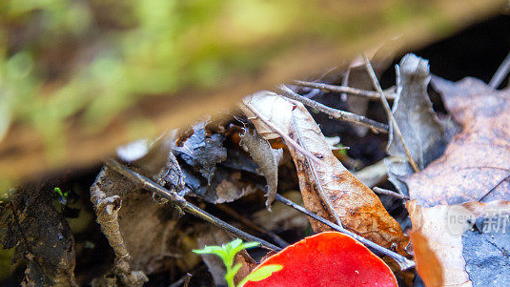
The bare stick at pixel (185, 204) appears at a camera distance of 17.3 cm.
